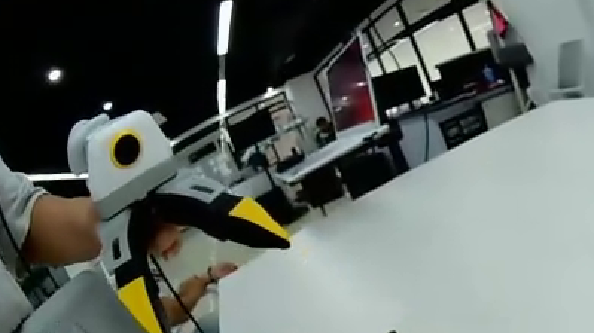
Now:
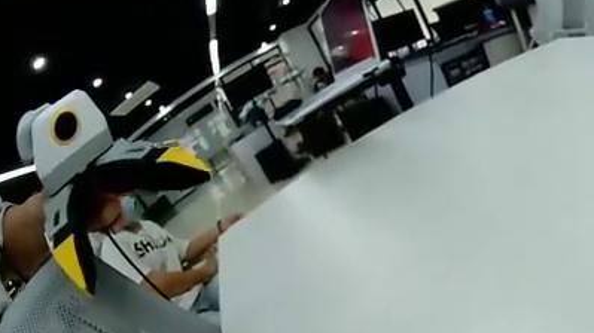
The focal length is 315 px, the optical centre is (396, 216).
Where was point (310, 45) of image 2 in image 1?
[314, 94]
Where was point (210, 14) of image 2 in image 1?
[221, 54]
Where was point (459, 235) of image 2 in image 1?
[445, 295]
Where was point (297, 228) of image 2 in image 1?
[296, 279]
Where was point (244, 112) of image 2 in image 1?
[247, 155]
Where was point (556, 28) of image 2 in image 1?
[552, 88]
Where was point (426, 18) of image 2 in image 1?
[428, 75]
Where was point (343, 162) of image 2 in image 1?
[342, 220]
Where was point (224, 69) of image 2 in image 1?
[229, 110]
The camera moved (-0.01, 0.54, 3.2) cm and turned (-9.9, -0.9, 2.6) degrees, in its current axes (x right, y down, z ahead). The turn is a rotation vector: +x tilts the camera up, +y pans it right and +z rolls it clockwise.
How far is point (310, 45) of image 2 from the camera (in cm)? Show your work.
In image 1: (314, 94)
Lens distortion: too large to triangulate
Depth ~ 442.5 cm
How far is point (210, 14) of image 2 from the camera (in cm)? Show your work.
In image 1: (221, 54)
Lens distortion: too large to triangulate
Depth ~ 252.5 cm
